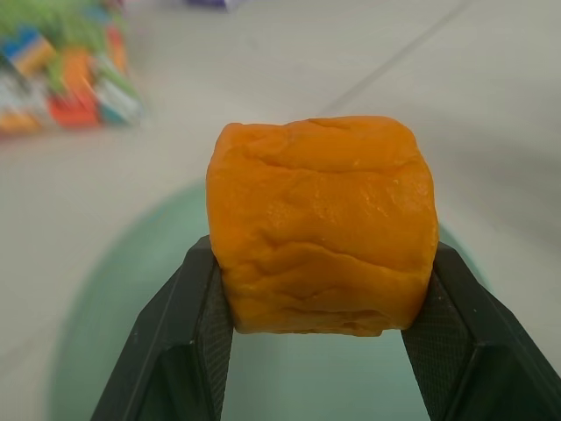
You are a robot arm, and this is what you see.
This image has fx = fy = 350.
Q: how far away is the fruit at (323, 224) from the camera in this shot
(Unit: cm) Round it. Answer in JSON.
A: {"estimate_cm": 7}
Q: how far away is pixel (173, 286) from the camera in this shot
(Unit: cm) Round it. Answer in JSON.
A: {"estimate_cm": 7}
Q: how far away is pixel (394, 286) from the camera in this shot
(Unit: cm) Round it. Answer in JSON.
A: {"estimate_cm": 7}
